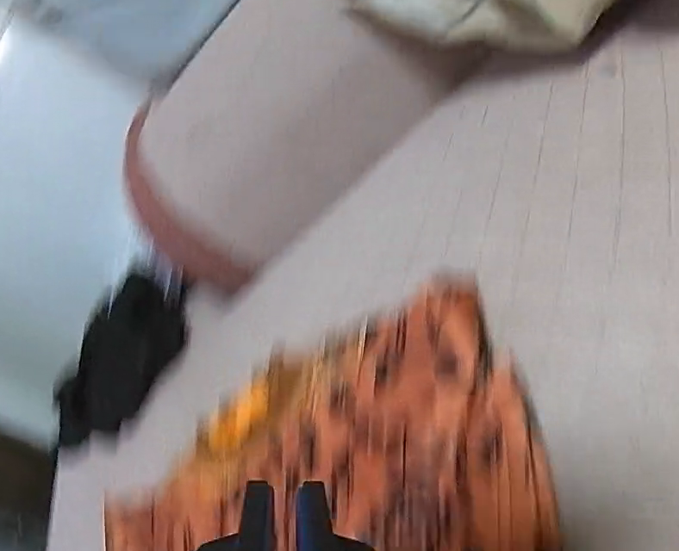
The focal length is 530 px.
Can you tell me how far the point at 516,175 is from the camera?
369mm

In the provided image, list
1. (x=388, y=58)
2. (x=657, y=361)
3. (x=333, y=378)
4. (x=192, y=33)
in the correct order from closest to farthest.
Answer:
(x=657, y=361)
(x=333, y=378)
(x=388, y=58)
(x=192, y=33)

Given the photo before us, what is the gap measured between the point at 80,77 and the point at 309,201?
461 millimetres

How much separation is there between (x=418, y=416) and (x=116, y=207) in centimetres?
76.5

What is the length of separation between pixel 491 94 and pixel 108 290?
0.831 metres

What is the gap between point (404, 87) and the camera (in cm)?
50.2

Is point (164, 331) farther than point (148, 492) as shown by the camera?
Yes

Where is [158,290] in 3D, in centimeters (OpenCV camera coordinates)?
(-23.4, 1.7, 66.5)

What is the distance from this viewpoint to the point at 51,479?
1112 mm

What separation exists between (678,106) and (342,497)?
1.070 feet

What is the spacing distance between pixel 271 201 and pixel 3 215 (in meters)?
0.615

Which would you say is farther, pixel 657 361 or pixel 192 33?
pixel 192 33

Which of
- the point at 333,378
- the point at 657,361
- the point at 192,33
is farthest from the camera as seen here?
the point at 192,33

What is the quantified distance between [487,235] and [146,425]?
18.93 inches

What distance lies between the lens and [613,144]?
1.014 feet

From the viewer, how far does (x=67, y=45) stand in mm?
687

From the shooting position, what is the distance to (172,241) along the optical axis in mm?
609

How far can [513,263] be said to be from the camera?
1.089ft

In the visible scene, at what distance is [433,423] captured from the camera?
268mm

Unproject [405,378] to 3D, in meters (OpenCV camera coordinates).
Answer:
(0.039, 0.059, 0.304)

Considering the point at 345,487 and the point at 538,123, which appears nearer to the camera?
the point at 345,487

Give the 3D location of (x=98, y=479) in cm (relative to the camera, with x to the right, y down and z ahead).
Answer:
(-33.8, 28.4, 65.3)

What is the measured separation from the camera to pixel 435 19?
402 mm
